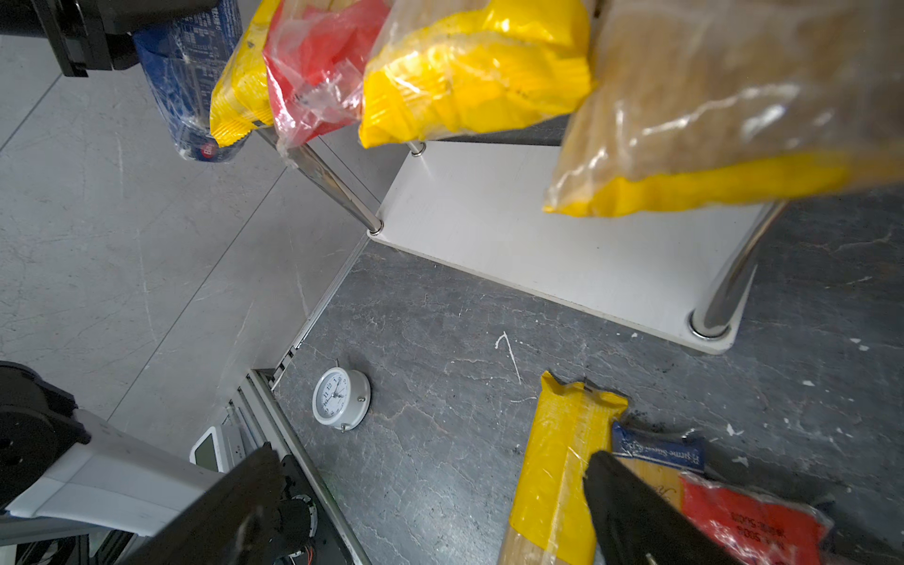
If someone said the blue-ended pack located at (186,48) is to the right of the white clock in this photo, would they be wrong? Yes.
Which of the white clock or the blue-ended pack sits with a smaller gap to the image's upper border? The blue-ended pack.
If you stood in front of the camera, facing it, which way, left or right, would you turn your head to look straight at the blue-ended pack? Right.
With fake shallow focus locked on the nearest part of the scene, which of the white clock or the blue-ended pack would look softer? The white clock.
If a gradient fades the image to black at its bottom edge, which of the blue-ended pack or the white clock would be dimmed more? The white clock.
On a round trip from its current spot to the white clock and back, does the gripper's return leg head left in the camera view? No.
